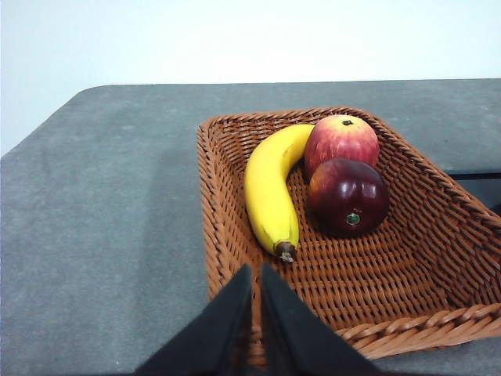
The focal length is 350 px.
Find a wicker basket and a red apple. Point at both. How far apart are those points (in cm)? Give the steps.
Wicker basket: at (423, 236), depth ≈ 27.8 cm
Red apple: at (340, 141), depth ≈ 31.6 cm
Gap in the image plane ≈ 9.6 cm
Depth gap = 31.6 − 27.8 = 3.8 cm
Straight-line distance = √(gap in the image plane² + depth gap²) = √(9.6² + 3.8²) = 10.3 cm
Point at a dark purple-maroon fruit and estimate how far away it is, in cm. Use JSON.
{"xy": [348, 197], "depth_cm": 26.9}
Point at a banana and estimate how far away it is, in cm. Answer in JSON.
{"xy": [270, 189], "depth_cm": 29.1}
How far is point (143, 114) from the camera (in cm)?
55.3
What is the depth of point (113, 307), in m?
0.25
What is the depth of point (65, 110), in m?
0.57
